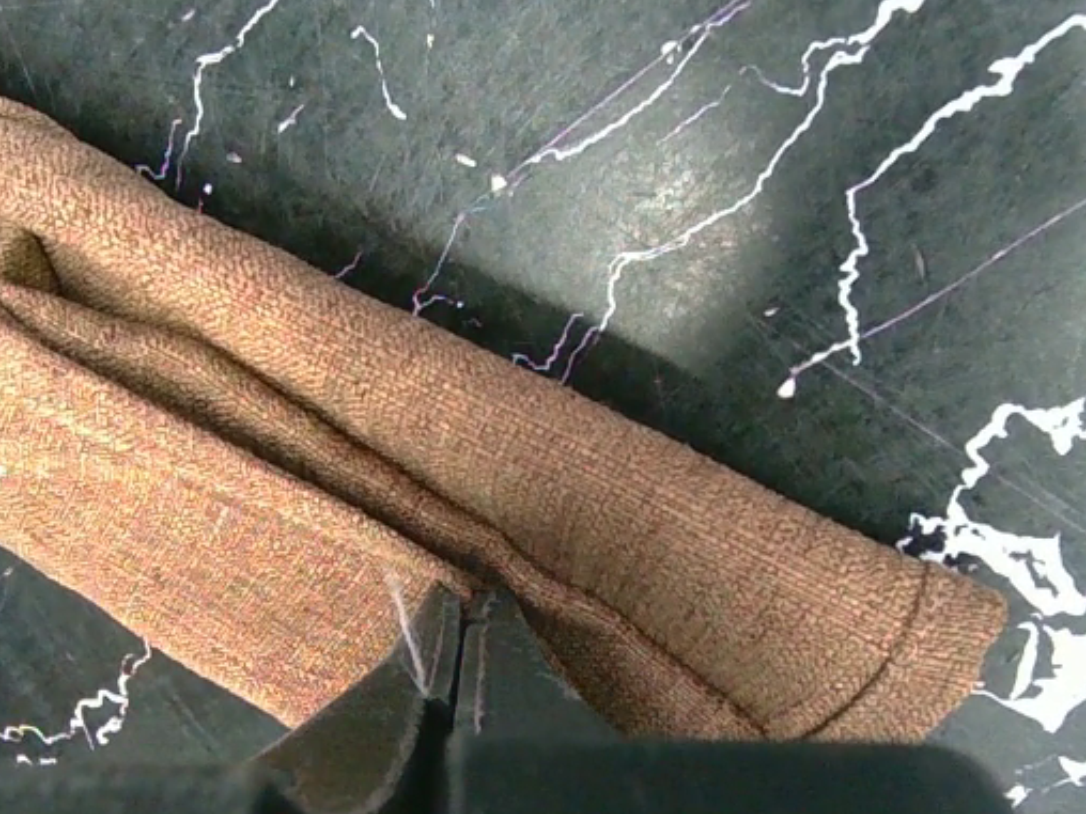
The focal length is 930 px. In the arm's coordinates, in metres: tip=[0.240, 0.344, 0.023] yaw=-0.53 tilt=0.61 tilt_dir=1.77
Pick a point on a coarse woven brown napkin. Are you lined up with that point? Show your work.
Coarse woven brown napkin: pixel (240, 449)
Spot straight below the gripper: (491, 581)
Gap right in the picture: about -0.035 m
Gap up in the picture: about 0.025 m
Picture right, in the arm's axes = (cos(yaw), sin(yaw)) = (cos(-0.53), sin(-0.53)) = (0.863, -0.506)
Picture up, in the arm's axes = (-sin(yaw), cos(yaw)) = (0.506, 0.863)
Move = gap right * picture right + gap up * picture up = -0.035 * (0.863, -0.506) + 0.025 * (0.506, 0.863) = (-0.018, 0.039) m
New position = tip + move = (0.240, 0.344) + (-0.018, 0.039) = (0.222, 0.383) m
Distance to move = sqrt((-0.018)^2 + 0.039^2) = 0.043 m
Lined up (within 0.02 m)? 0.043 >= 0.02, so no
